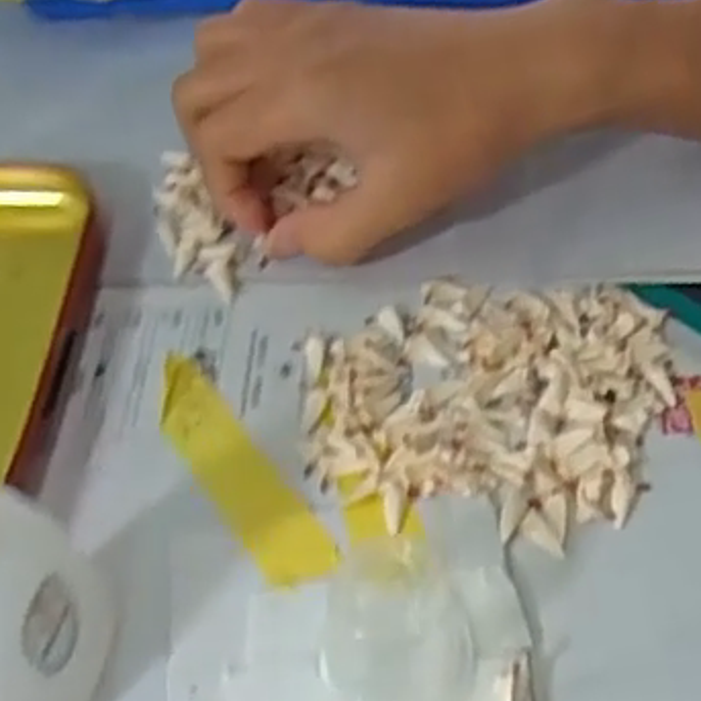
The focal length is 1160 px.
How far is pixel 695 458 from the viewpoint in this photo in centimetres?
33.1

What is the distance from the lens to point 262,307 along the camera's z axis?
1.244 ft

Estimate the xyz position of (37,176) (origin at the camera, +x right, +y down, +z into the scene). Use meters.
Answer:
(-0.108, -0.060, 0.403)

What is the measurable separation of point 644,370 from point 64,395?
0.176 meters

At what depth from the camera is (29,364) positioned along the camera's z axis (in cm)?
37.7

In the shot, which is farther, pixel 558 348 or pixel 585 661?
pixel 558 348

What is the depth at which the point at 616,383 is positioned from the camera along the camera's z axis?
0.346 metres

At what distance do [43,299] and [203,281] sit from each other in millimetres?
53

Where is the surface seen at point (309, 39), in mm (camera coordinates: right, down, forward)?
(-13, -96, 352)

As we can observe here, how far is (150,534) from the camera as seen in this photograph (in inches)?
12.83

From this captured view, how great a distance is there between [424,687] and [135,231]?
0.187 metres

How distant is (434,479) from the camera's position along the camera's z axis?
0.329 metres

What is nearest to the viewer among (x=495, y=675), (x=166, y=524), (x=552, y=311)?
(x=495, y=675)

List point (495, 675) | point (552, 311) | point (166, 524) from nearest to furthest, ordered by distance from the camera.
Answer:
point (495, 675), point (166, 524), point (552, 311)

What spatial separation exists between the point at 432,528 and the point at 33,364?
14.2cm

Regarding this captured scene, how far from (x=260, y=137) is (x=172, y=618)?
0.466ft

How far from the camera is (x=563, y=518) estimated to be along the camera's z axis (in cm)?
32.0

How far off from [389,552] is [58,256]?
0.524ft

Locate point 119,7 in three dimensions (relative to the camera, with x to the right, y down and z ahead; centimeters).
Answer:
(-9.4, -13.9, 46.4)

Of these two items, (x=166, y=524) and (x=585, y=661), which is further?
(x=166, y=524)

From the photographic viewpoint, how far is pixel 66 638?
0.285 meters

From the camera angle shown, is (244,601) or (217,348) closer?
(244,601)

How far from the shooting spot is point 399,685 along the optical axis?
0.957 ft
